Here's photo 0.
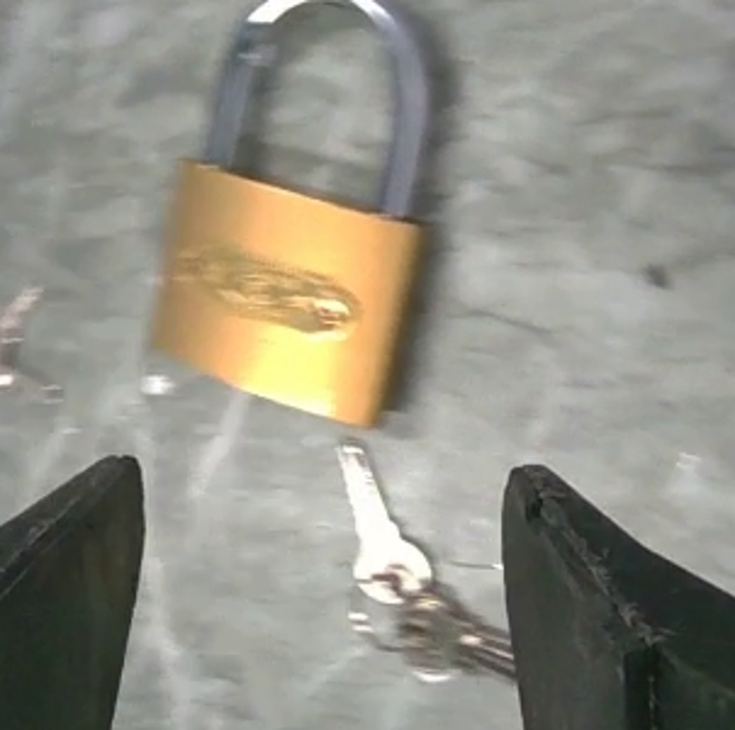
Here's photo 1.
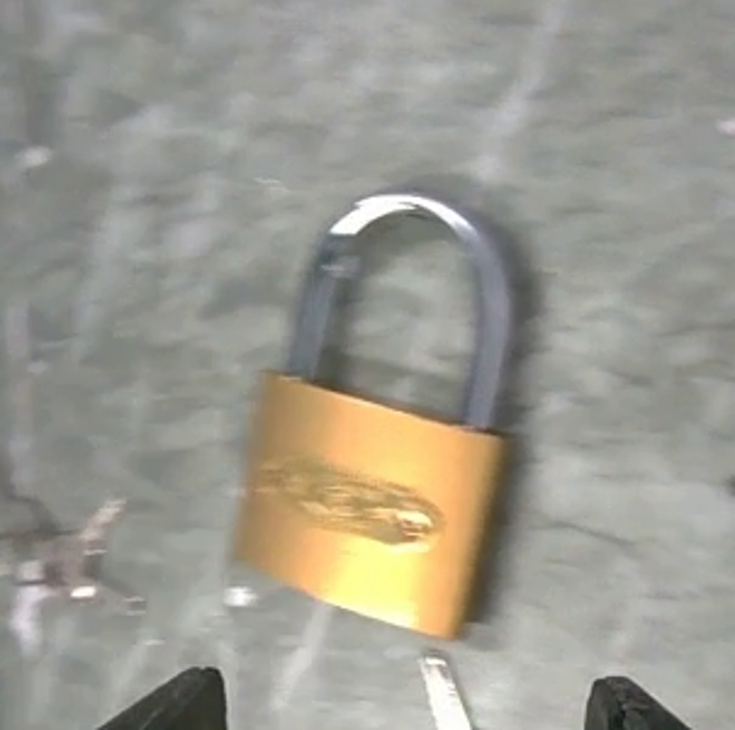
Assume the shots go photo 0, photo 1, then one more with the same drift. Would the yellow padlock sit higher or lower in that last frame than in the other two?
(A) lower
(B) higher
(A)

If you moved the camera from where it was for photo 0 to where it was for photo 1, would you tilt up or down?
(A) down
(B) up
(B)

